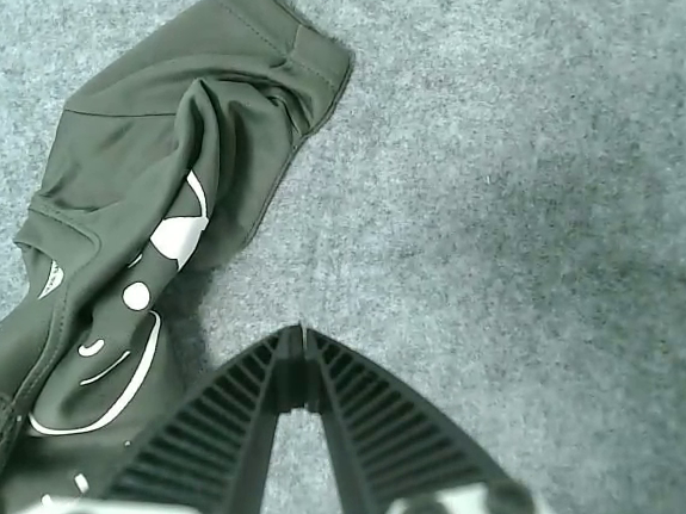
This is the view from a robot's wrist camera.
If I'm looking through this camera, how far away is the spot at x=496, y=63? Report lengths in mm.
It's 244 millimeters away.
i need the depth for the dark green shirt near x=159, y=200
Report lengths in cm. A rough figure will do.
I'd say 21 centimeters.
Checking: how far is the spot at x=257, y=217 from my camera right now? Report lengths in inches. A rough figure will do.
The camera is 10 inches from the spot at x=257, y=217.
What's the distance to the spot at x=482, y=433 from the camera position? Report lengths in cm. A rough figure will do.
23 centimeters from the camera.
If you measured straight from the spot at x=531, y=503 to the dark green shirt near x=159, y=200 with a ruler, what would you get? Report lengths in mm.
Straight line: 180 millimeters.
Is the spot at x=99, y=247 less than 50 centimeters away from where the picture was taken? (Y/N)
Y
